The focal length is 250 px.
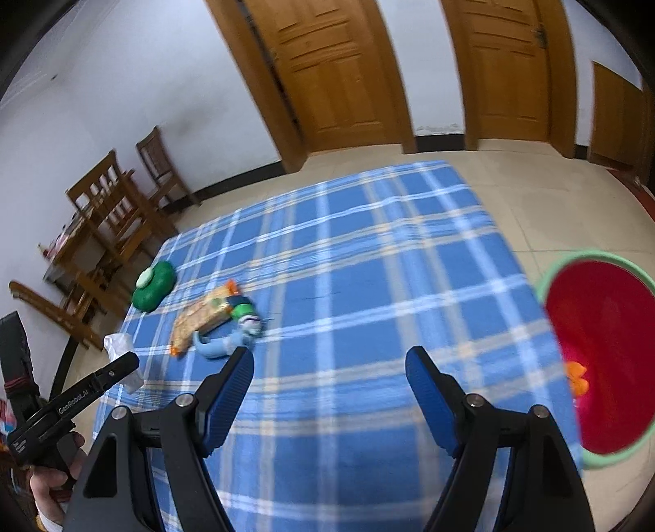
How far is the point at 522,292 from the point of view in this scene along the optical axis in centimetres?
16.1

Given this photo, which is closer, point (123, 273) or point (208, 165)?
point (123, 273)

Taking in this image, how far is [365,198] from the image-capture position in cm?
30.5

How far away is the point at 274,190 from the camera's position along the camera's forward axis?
170.7 centimetres

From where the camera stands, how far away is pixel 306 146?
1.90m

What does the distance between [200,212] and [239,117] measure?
3.020ft

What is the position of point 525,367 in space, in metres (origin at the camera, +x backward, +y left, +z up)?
(-0.128, -0.136, -0.058)

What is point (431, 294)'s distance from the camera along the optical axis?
19.2 cm

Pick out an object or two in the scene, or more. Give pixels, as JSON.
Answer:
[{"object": "green-rimmed red basin", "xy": [602, 364]}]

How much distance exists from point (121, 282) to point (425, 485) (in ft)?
6.57

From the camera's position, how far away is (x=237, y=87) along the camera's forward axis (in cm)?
123.9

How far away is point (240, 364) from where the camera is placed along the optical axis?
9.7 centimetres

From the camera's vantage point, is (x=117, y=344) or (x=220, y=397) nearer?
(x=220, y=397)

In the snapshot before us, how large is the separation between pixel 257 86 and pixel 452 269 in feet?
5.80

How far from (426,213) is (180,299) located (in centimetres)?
32.8

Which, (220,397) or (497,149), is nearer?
(220,397)

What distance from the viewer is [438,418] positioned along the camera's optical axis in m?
0.07

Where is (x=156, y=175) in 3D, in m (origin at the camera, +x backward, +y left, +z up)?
(-1.850, 1.663, 1.051)
